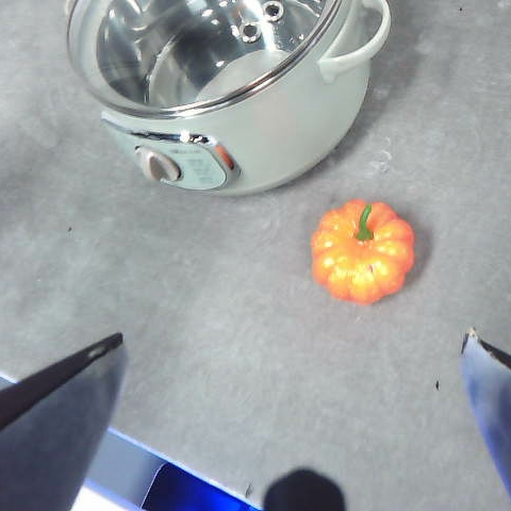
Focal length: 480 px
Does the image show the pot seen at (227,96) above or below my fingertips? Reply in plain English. The pot seen at (227,96) appears above the fingertips in the image.
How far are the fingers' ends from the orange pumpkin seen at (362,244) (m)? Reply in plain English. roughly 0.238 metres
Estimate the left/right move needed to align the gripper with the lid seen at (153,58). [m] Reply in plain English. Probably 0.142 metres to the left.
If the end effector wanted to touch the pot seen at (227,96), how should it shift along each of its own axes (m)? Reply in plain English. The fingertips need to go 0.047 metres to the left, 0.054 metres up and 0.236 metres forward.
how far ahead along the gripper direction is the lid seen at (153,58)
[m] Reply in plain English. 0.410 metres ahead.
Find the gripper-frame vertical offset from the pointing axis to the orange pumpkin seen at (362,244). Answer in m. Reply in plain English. The up/down move of the end effector in its own frame that lines it up with the orange pumpkin seen at (362,244) is 0.052 metres down.
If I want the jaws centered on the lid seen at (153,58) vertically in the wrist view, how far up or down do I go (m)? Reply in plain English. Moving 0.081 metres up aligns it.
